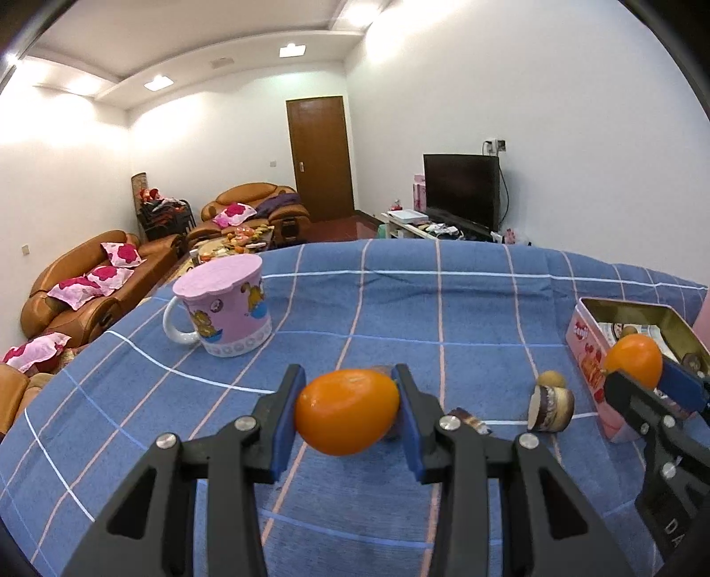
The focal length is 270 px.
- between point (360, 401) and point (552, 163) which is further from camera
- Point (552, 163).
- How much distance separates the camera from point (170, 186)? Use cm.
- 324.6 cm.
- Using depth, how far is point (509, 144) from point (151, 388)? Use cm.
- 178.2 cm.
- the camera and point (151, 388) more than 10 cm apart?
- Yes.
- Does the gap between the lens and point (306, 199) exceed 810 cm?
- No.
